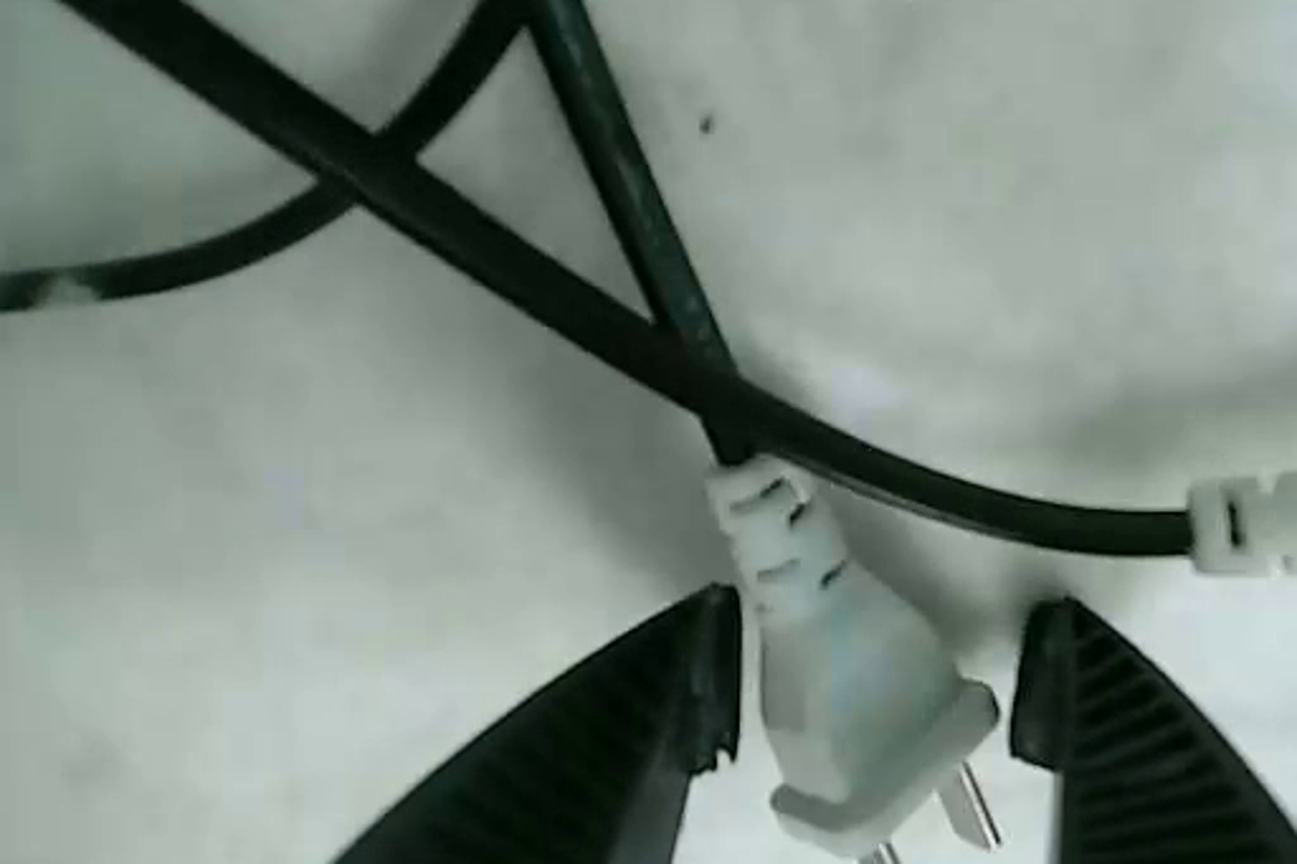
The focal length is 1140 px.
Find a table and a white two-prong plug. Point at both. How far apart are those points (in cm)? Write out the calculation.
Table: pixel (262, 566), depth ≈ 12.3 cm
White two-prong plug: pixel (852, 708), depth ≈ 11.3 cm
Offset in the image plane ≈ 6.4 cm
Depth offset = 12.3 - 11.3 = 1.0 cm
Distance = √(offset in the image plane² + depth offset²) = √(6.4² + 1.0²) = 6.5 cm
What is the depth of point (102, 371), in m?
0.111
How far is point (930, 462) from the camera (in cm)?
10.7
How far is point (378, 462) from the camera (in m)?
0.113
